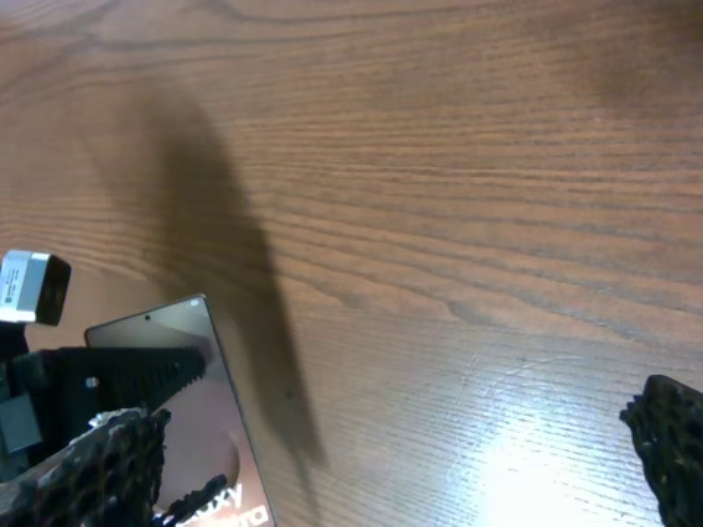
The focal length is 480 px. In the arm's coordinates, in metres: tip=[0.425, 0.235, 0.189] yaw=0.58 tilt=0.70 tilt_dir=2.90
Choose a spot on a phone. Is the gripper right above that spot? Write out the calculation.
Phone: at (207, 445)
Spot straight below the gripper: (557, 345)
Gap right in the image ≈ -0.206 m
Gap up in the image ≈ -0.071 m
Image right, in the arm's axes = (cos(yaw), sin(yaw)) = (cos(0.58), sin(0.58)) = (0.836, 0.548)
Image up, in the arm's axes = (-sin(yaw), cos(yaw)) = (-0.548, 0.836)
Move = gap right × image right + gap up × image up = -0.206 × (0.836, 0.548) + (-0.071) × (-0.548, 0.836) = (-0.133, -0.172) m
Target = tip + move = (0.425, 0.235) + (-0.133, -0.172) = (0.292, 0.063) m
Length of the move = √((-0.133)² + (-0.172)²) = 0.217 m
Lined up (within 0.02 m)? 0.217 ≥ 0.02, so no
